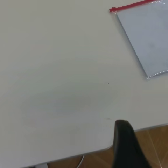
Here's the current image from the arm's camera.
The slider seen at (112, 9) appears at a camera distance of 62 centimetres.
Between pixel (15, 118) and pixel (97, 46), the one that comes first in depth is pixel (15, 118).
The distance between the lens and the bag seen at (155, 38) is 57 centimetres.
